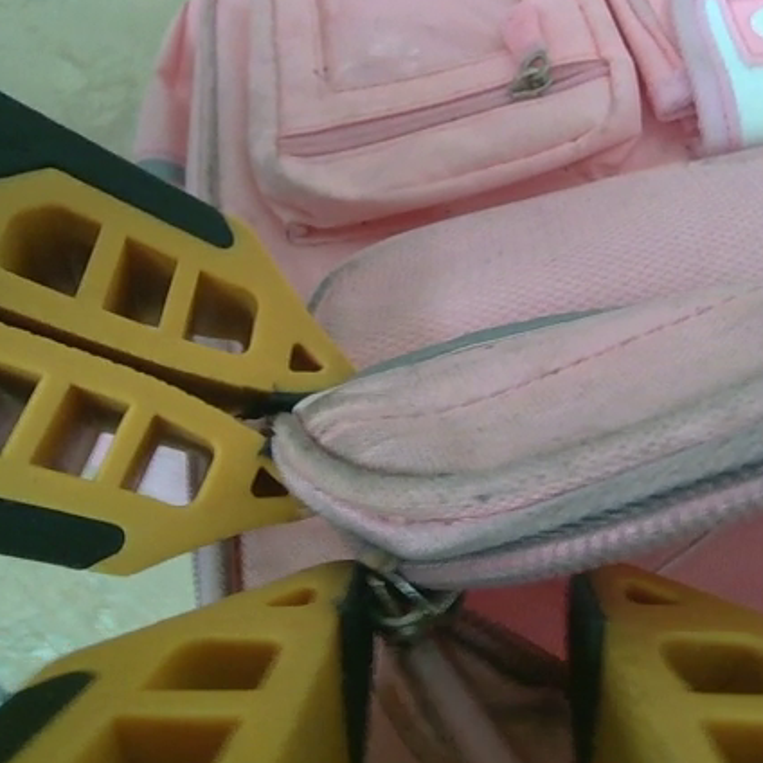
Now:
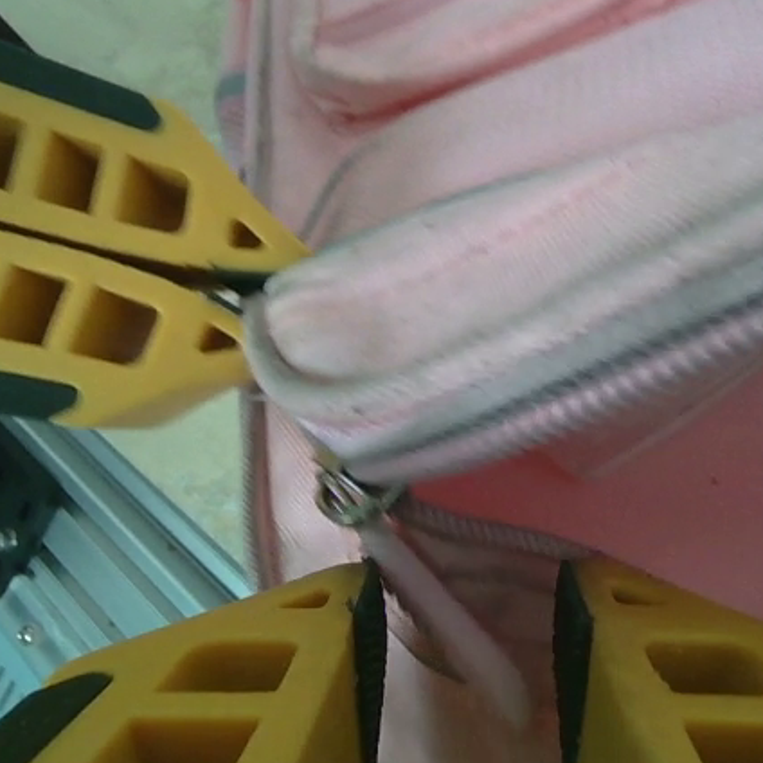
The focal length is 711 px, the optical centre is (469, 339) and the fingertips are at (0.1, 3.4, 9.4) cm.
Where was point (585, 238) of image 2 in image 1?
[674, 365]
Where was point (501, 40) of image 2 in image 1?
[475, 177]
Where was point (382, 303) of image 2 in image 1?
[451, 414]
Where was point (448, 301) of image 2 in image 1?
[530, 414]
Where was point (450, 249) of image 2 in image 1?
[519, 371]
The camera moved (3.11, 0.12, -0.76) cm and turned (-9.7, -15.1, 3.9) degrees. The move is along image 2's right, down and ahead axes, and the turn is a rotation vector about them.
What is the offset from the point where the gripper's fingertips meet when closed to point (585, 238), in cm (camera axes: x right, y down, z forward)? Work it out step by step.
In image 1: (674, 365)
Lens distortion: small
With the camera's turn undone = (674, 365) rotated by (9.7, 15.1, -3.9) degrees = (900, 216)
Parallax in x = 900 - 585 = 315 px
Pixels from centre = 900 - 469 = 431 px
Depth = (focal length × move right - pixels from centre × move ahead) / parallax = (711 × 3.11 - 431 × (-0.76)) / 315 = (2211.21 - (-327.56)) / 315 = 2538.77 / 315 = 8.1 cm
Right of the camera = (x - centre x) × depth / focal length = (585 - 469) × 8.1 / 711 = 1.3 cm
Down from the camera = (y - centre y) × depth / focal length = (238 - 339) × 8.1 / 711 = -1.2 cm
From the fingertips = (right, down, depth) - fingertips = (1.3, -1.2, 8.1) - (0.1, 3.4, 9.4) = (1.2, -4.6, -1.3) cm
Is that point where the fingertips would close? no
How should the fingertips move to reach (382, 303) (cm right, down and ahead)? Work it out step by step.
In image 1: (451, 414)
Lens distortion: small
With the camera's turn undone = (451, 414) rotated by (9.7, 15.1, -3.9) degrees = (643, 288)
Parallax in x = 643 - 382 = 261 px
Pixels from centre = 643 - 469 = 174 px
Depth = (focal length × move right - pixels from centre × move ahead) / parallax = (711 × 3.11 - 174 × (-0.76)) / 261 = (2211.21 - (-132.24)) / 261 = 2343.45 / 261 = 9.0 cm
Right of the camera = (x - centre x) × depth / focal length = (382 - 469) × 9.0 / 711 = -1.1 cm
Down from the camera = (y - centre y) × depth / focal length = (303 - 339) × 9.0 / 711 = -0.5 cm
From the fingertips = (right, down, depth) - fingertips = (-1.1, -0.5, 9.0) - (0.1, 3.4, 9.4) = (-1.2, -3.9, -0.4) cm
Is that point where the fingertips would close? no
